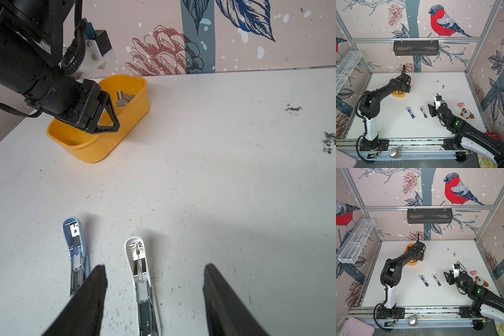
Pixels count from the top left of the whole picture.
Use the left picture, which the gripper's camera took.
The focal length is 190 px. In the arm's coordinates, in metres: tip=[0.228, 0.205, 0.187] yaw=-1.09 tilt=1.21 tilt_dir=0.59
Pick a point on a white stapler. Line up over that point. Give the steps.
White stapler: at (140, 271)
Spot straight below the gripper: (192, 313)
Offset right in the picture ≈ -0.063 m
Offset up in the picture ≈ 0.044 m
Picture right, in the arm's axes = (cos(yaw), sin(yaw)) = (cos(-1.09), sin(-1.09)) = (0.462, -0.887)
Picture up, in the arm's axes = (-sin(yaw), cos(yaw)) = (0.887, 0.462)
Move = offset right × picture right + offset up × picture up = -0.063 × (0.462, -0.887) + 0.044 × (0.887, 0.462) = (0.010, 0.076) m
New position = tip + move = (0.228, 0.205) + (0.010, 0.076) = (0.238, 0.281) m
Length of the move = √(0.010² + 0.076²) = 0.077 m
Lined up to begin with (within 0.02 m)? 0.077 ≥ 0.02, so no
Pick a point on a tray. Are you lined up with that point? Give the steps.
Tray: at (96, 150)
Spot straight below the gripper: (192, 313)
Offset right in the picture ≈ -0.160 m
Offset up in the picture ≈ 0.256 m
Picture right, in the arm's axes = (cos(yaw), sin(yaw)) = (cos(-1.09), sin(-1.09)) = (0.462, -0.887)
Picture up, in the arm's axes = (-sin(yaw), cos(yaw)) = (0.887, 0.462)
Move = offset right × picture right + offset up × picture up = -0.160 × (0.462, -0.887) + 0.256 × (0.887, 0.462) = (0.153, 0.260) m
New position = tip + move = (0.228, 0.205) + (0.153, 0.260) = (0.381, 0.465) m
Length of the move = √(0.153² + 0.260²) = 0.302 m
Lined up (within 0.02 m)? 0.302 ≥ 0.02, so no
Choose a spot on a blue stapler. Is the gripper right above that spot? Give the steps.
Blue stapler: at (76, 247)
Spot straight below the gripper: (192, 313)
Offset right in the picture ≈ -0.164 m
Offset up in the picture ≈ 0.079 m
Picture right, in the arm's axes = (cos(yaw), sin(yaw)) = (cos(-1.09), sin(-1.09)) = (0.462, -0.887)
Picture up, in the arm's axes = (-sin(yaw), cos(yaw)) = (0.887, 0.462)
Move = offset right × picture right + offset up × picture up = -0.164 × (0.462, -0.887) + 0.079 × (0.887, 0.462) = (-0.006, 0.182) m
New position = tip + move = (0.228, 0.205) + (-0.006, 0.182) = (0.222, 0.387) m
Length of the move = √((-0.006)² + 0.182²) = 0.182 m
Lined up (within 0.02 m)? 0.182 ≥ 0.02, so no
